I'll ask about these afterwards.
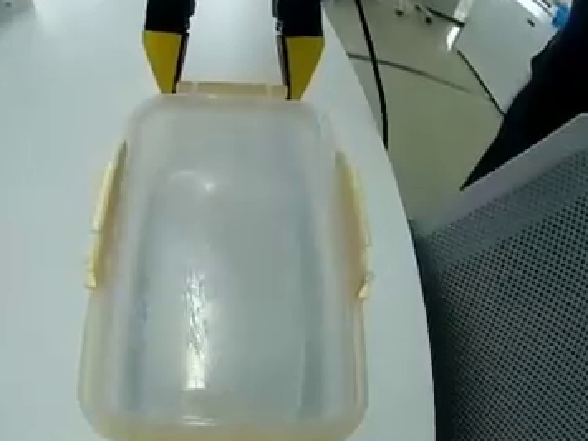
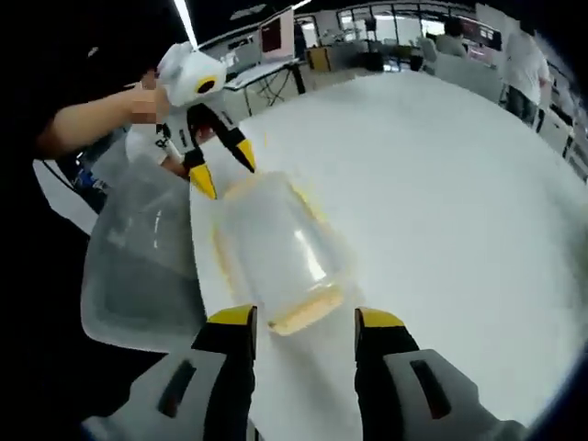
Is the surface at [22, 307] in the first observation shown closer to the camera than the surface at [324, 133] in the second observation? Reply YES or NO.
YES
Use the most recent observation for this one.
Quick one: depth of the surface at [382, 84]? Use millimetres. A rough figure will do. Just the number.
573
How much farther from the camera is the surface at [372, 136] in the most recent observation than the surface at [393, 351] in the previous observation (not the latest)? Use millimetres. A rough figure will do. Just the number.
153
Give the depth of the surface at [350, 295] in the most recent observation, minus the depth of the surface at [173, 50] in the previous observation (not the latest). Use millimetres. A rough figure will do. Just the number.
41
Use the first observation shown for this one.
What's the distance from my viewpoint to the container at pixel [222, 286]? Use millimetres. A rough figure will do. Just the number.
178
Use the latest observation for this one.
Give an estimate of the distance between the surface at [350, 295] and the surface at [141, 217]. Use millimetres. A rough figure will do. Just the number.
382
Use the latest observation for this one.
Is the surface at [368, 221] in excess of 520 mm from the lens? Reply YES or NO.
NO
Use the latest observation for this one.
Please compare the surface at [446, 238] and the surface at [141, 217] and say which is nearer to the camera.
surface at [446, 238]
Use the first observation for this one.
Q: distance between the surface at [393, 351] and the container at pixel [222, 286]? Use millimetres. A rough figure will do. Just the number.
116
